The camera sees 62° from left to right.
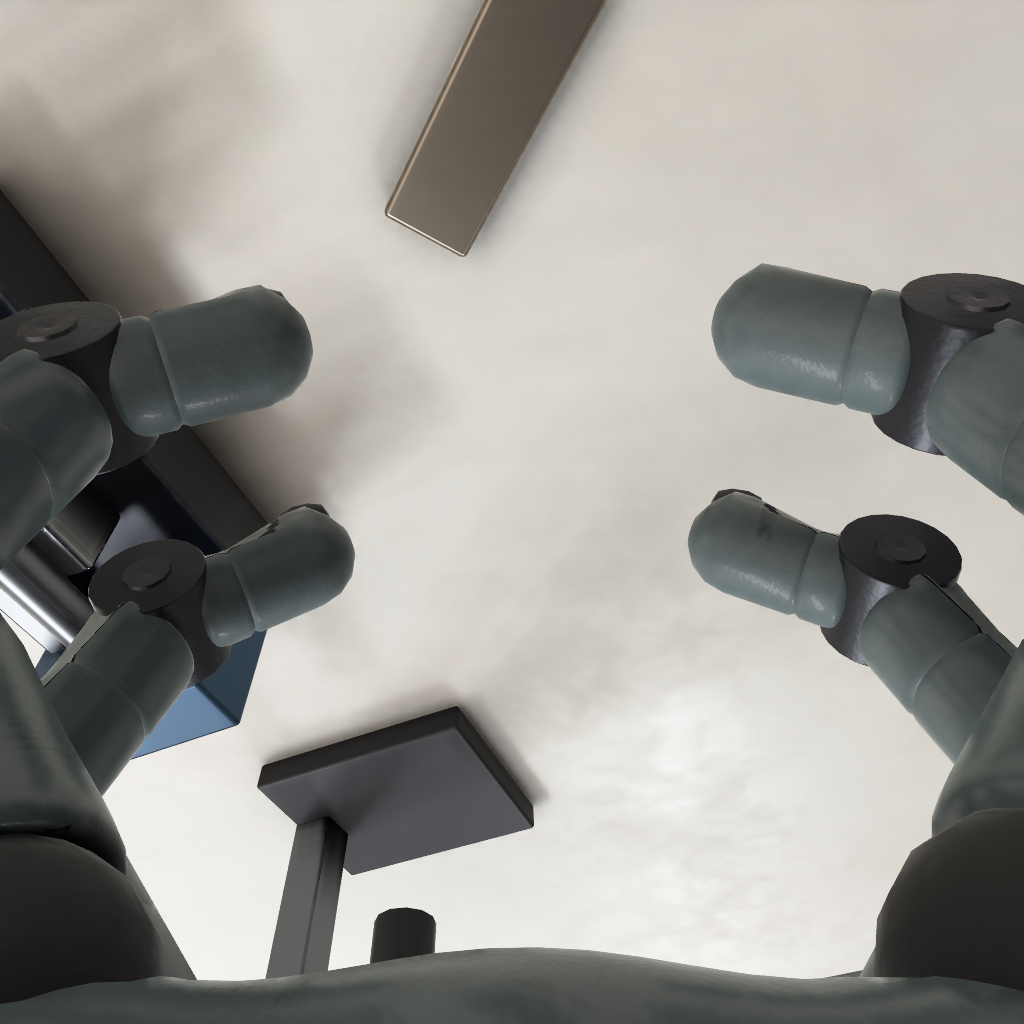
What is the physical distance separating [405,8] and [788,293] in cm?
19.7

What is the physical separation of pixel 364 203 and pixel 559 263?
0.224ft

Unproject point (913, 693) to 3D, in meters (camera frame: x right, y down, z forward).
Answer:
(0.052, 0.023, 0.109)

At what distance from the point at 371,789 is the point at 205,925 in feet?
0.718

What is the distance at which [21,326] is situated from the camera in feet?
0.326

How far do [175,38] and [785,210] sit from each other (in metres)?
0.197

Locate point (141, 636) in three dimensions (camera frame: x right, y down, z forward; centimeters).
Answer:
(-4.9, 1.7, 11.3)

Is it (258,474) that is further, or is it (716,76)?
(258,474)

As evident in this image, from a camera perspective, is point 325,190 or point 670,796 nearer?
point 325,190

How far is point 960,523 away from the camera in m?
0.367

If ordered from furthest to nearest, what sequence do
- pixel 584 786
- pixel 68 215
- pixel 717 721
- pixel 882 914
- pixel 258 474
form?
1. pixel 584 786
2. pixel 717 721
3. pixel 258 474
4. pixel 68 215
5. pixel 882 914

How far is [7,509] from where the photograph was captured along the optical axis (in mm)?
85

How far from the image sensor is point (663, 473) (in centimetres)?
34.8

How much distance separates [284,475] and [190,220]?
10.5 cm

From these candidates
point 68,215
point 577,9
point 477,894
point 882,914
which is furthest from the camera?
point 477,894

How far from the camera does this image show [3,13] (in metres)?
0.245

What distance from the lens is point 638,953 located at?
1.987 feet

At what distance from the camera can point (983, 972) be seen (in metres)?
0.041

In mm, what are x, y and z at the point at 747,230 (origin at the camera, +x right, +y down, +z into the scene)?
(80, -95, 287)

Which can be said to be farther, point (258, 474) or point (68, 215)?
point (258, 474)

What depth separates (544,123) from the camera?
0.265 metres

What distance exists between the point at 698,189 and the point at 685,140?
16mm

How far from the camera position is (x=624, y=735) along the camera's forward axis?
45.3cm
